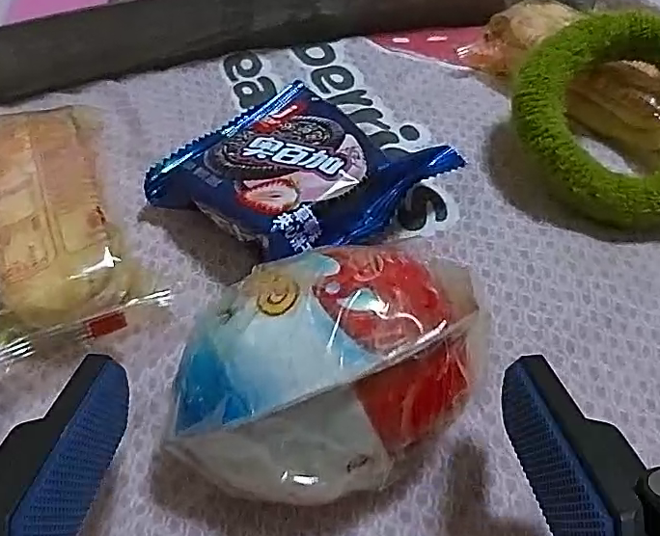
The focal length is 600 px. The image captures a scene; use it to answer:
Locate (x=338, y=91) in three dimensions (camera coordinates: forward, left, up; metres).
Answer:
(0.228, -0.003, 0.070)

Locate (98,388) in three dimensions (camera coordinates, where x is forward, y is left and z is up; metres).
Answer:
(0.103, 0.042, -0.023)

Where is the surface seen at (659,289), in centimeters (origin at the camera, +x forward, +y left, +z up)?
(16.3, -10.0, -0.9)

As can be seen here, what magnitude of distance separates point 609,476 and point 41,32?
24.7 cm

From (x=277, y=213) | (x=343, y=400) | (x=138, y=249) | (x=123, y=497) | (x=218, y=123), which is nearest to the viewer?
(x=343, y=400)

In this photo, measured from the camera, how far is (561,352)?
15.3 cm

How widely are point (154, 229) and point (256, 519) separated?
0.320ft

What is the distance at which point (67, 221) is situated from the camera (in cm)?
15.4

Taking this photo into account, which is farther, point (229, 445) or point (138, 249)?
point (138, 249)

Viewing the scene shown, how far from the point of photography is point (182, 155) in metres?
0.180

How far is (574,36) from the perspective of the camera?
0.177 m

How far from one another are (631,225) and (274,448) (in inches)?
5.13

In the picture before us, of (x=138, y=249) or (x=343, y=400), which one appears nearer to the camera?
(x=343, y=400)

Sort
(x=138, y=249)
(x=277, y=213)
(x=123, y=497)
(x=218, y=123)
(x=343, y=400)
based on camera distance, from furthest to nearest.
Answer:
1. (x=218, y=123)
2. (x=138, y=249)
3. (x=277, y=213)
4. (x=123, y=497)
5. (x=343, y=400)

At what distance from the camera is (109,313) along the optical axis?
148 millimetres

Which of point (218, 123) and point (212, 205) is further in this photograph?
point (218, 123)

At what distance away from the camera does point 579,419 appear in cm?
9.3

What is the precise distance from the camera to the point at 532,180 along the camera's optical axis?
0.189 metres

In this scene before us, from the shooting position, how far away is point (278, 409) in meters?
0.104

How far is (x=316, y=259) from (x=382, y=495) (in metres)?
0.059

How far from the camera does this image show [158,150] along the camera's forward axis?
0.209 metres

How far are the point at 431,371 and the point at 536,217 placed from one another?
9.1 cm

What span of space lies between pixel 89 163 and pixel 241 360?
99 mm
